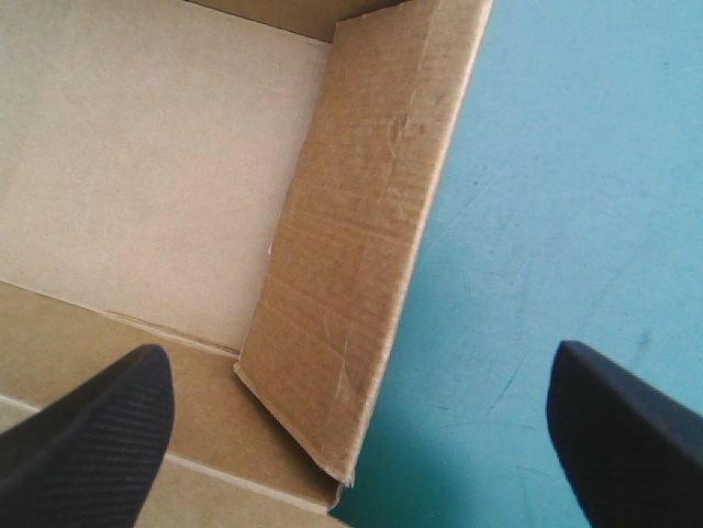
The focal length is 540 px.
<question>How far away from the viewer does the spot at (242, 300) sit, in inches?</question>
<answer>roughly 11.5 inches</answer>
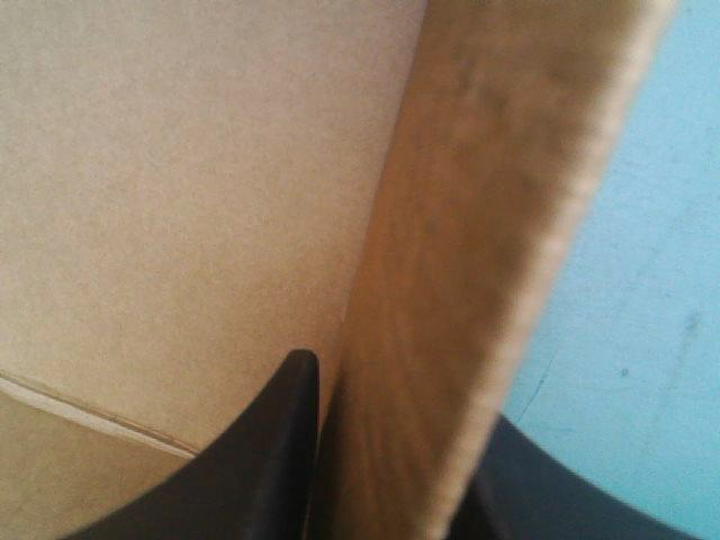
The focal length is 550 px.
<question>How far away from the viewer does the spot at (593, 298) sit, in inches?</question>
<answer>roughly 10.5 inches</answer>
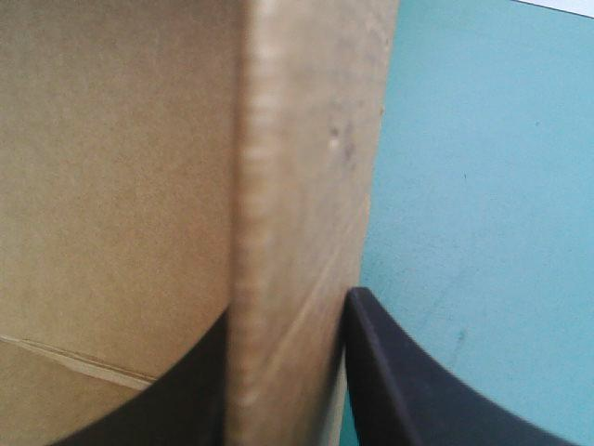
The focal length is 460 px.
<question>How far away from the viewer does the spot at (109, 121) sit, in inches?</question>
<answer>roughly 5.9 inches</answer>
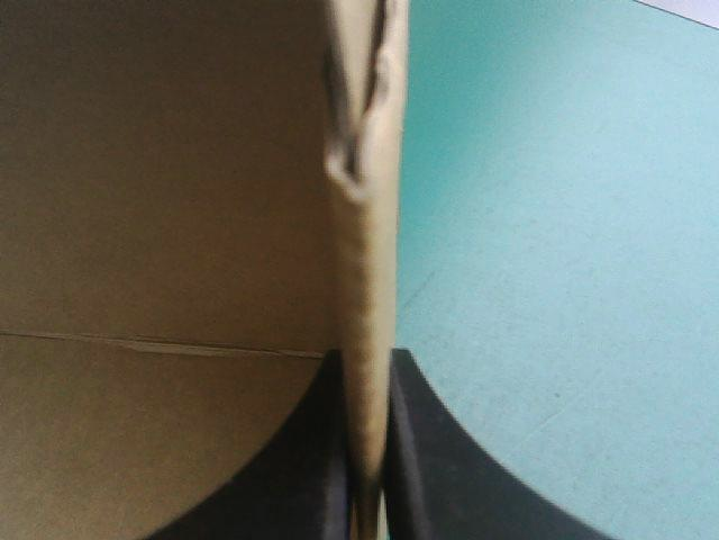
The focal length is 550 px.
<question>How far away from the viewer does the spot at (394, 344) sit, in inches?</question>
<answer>roughly 10.5 inches</answer>
